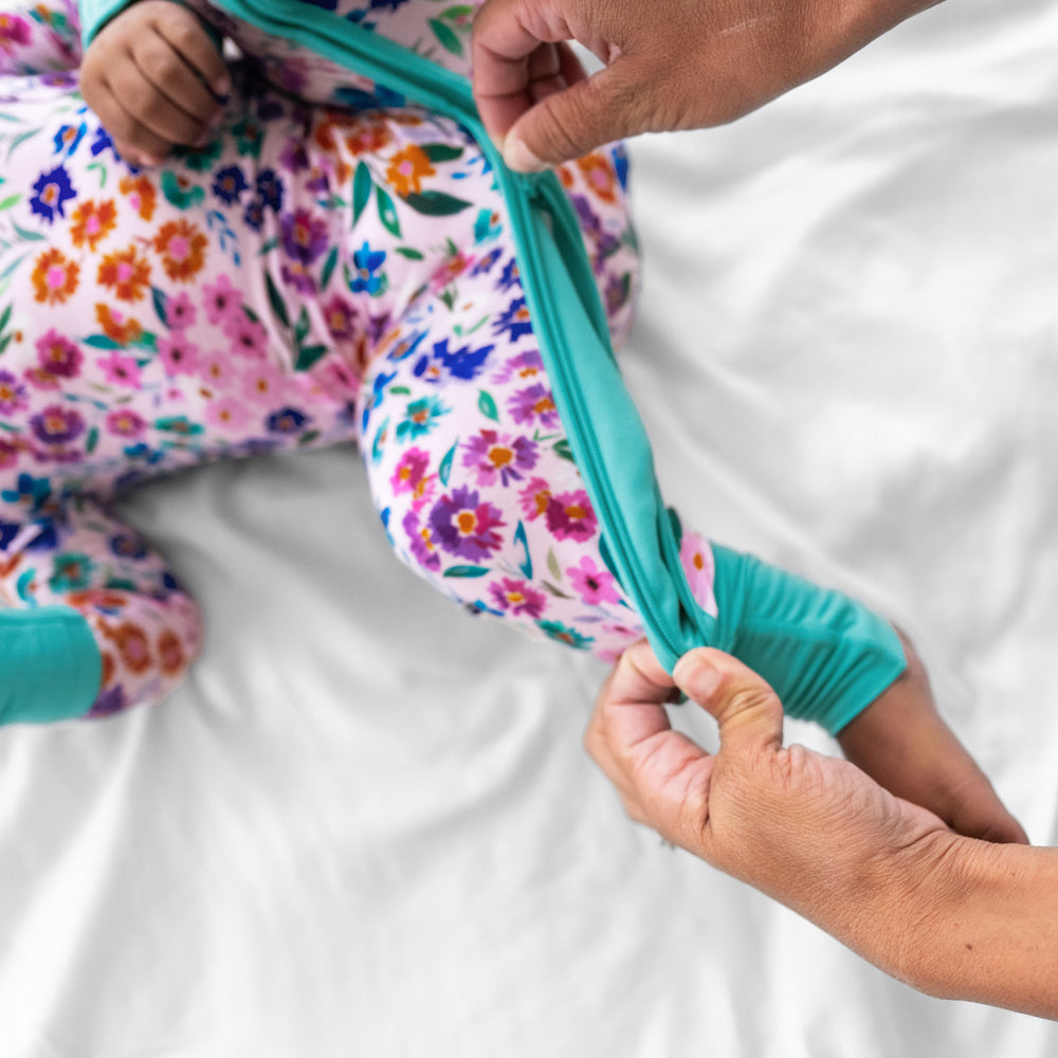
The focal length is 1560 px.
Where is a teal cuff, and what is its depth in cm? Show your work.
Pixel: (804, 640)
Opposite edges: (713, 555), (880, 693)
Apparent size = √((880 - 713)² + (693 - 555)²) = 217 px
Physical size ≈ 7.5 cm
Depth = focal length × physical size / apparent size = 1560 × 7.5 / 217 = 53.9 cm
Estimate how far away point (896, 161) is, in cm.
65.8
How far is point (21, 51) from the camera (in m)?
0.59
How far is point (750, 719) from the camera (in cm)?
46.2
